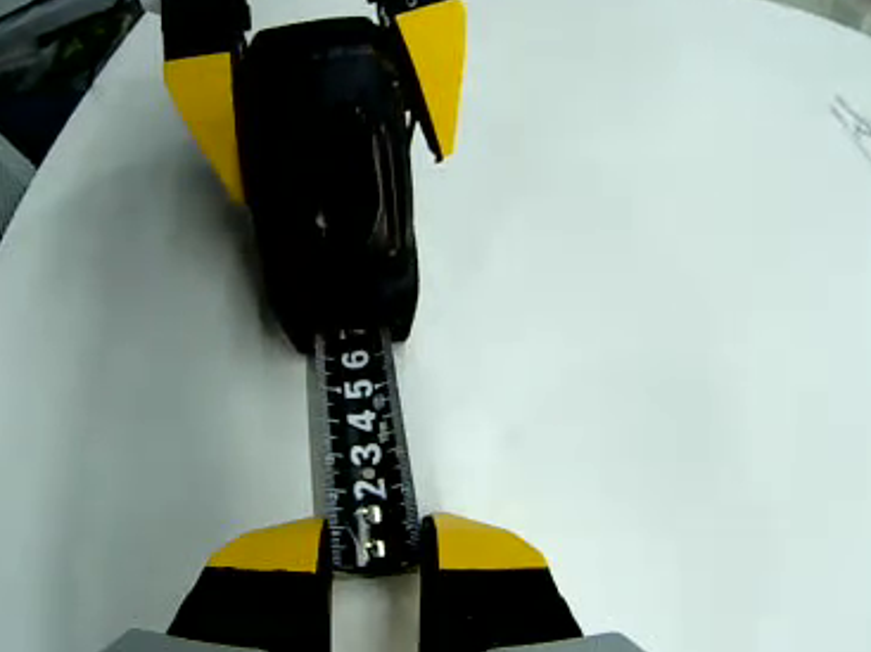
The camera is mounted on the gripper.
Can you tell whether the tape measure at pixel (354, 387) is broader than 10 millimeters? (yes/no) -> yes
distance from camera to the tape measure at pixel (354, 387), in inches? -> 5.4 inches, roughly.
